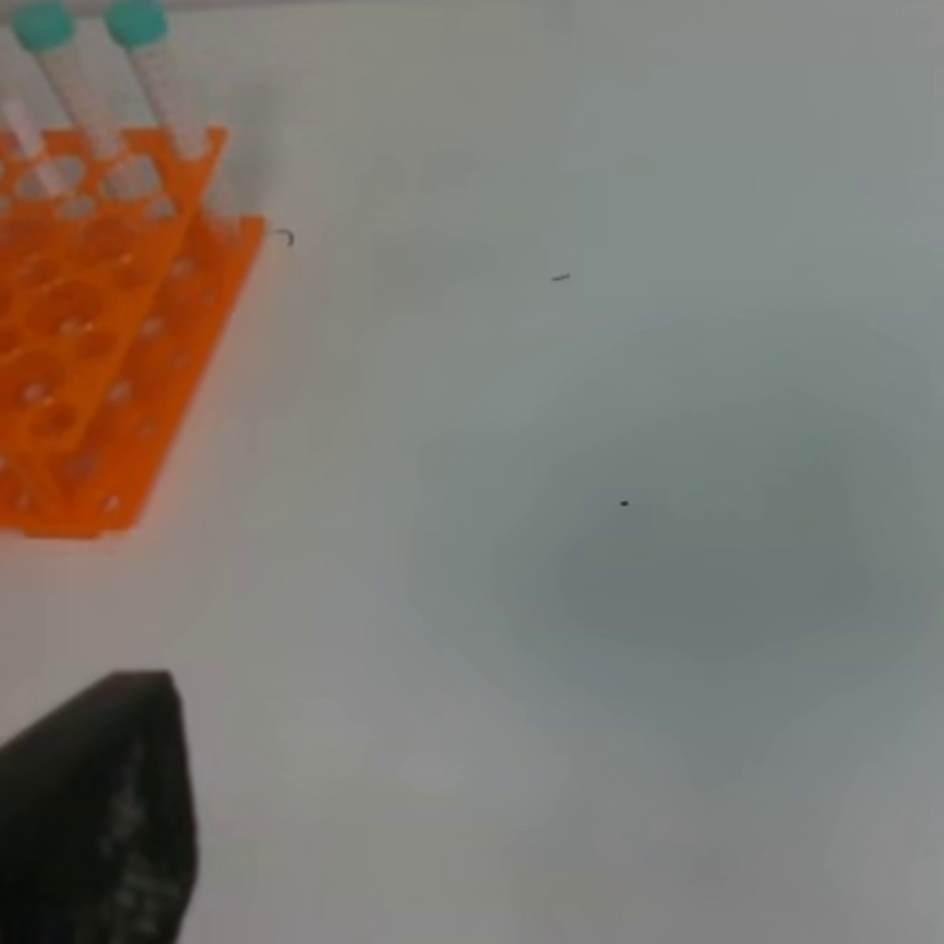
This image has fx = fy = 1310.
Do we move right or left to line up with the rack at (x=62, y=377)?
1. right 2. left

2. left

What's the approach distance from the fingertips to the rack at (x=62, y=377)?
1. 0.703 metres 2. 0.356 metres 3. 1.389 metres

2. 0.356 metres

